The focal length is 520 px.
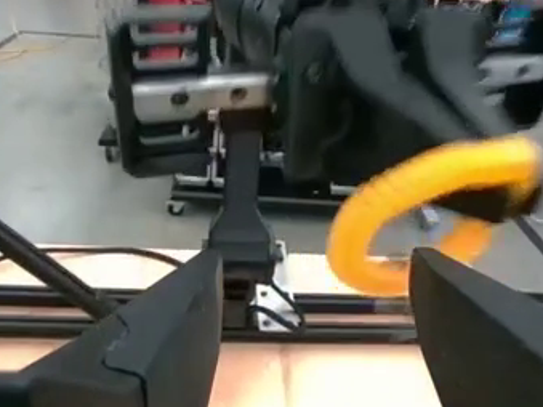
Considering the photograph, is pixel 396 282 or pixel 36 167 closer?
pixel 396 282

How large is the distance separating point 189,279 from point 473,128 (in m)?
0.10

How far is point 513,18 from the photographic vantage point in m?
0.21

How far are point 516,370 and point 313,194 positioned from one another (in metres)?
2.36

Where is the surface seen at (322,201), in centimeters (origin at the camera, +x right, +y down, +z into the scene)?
(23.9, -1.3, 242.4)

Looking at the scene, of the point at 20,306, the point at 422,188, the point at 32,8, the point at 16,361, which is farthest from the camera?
the point at 32,8

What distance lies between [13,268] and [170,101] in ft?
2.14

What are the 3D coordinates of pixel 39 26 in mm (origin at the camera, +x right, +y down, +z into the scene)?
(-2240, -1707, 4854)

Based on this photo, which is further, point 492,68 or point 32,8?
point 32,8

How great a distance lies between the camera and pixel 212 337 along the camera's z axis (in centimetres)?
9.4

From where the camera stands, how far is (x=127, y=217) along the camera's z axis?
7.632ft

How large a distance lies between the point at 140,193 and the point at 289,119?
7.948ft

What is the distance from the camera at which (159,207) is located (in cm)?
241.5

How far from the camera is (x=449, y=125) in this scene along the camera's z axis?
14.8 centimetres

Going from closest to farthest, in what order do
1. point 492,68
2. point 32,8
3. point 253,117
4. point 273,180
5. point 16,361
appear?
point 253,117 < point 492,68 < point 16,361 < point 273,180 < point 32,8

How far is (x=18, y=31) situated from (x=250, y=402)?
5.07 metres

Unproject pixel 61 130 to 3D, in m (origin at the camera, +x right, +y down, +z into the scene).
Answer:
(-1.250, -0.435, 3.036)

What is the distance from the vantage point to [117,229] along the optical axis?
2.23 metres

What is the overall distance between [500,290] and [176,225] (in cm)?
227.6

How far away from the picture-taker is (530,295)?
7.050ft

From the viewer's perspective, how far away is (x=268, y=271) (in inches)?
24.31

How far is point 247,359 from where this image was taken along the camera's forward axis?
640 mm

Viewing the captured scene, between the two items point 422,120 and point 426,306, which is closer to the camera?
point 426,306
